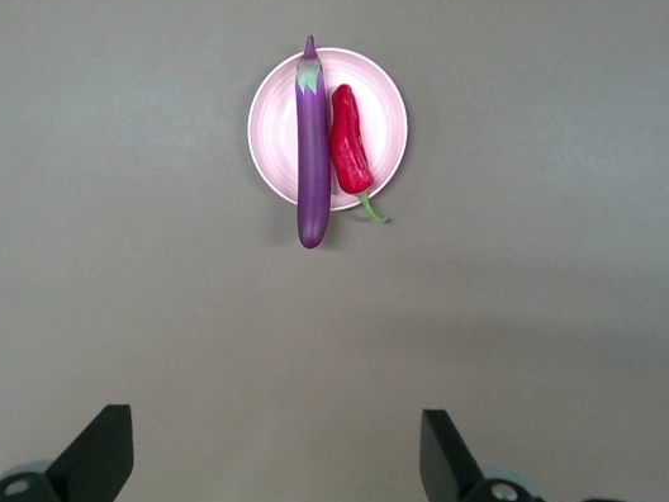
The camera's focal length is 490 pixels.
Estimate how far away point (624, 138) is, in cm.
61.7
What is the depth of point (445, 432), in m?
0.13
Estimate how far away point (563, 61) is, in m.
0.61
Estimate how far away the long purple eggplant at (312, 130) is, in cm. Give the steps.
Physical size ≈ 25.3 cm
Endpoints: (311, 36), (315, 246)
Size in the image = √((315 − 311)² + (246 − 36)²) = 210 px
Depth = focal length × physical size / size in the image = 490 × 25.3 / 210 = 59.0 cm
